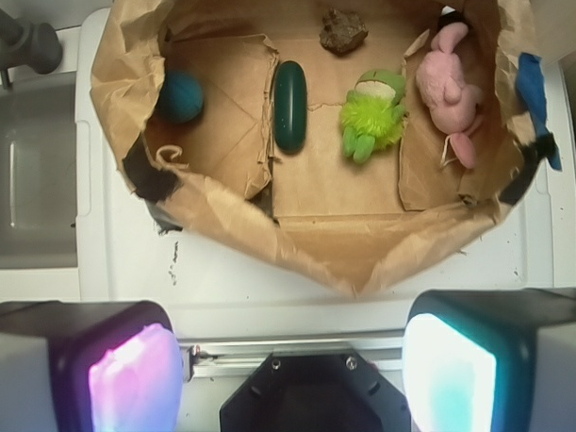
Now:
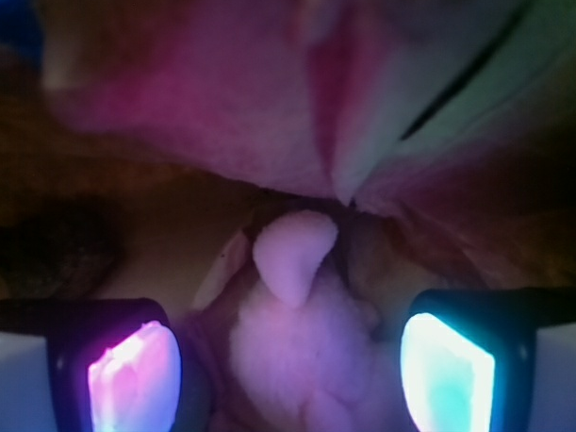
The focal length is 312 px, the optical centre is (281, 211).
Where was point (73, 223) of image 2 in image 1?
[359, 16]
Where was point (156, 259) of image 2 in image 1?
[378, 45]
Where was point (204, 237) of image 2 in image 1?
[398, 41]
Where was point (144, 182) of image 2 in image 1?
[379, 11]
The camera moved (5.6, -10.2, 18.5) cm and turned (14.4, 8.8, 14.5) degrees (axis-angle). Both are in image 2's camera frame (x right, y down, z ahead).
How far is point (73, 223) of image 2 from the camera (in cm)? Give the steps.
Match in image 1: (359, 16)
Lens distortion: too large to triangulate
Depth by eye ≈ 9.6 cm
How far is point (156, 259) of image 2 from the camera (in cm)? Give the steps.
Match in image 1: (378, 45)
Lens distortion: small
With the camera's turn undone = (378, 45) rotated by (-14.4, -8.8, -14.5) degrees = (291, 127)
Shift in x = 291 - 156 = 135 px
Pixels from centre = 291 - 281 = 10 px
Depth = (focal length · move right - pixels from centre · move ahead) / shift = (312 · 5.6 - 10 · 18.5) / 135 = (1747.2 - 185) / 135 = 1562.2 / 135 = 11.6 cm
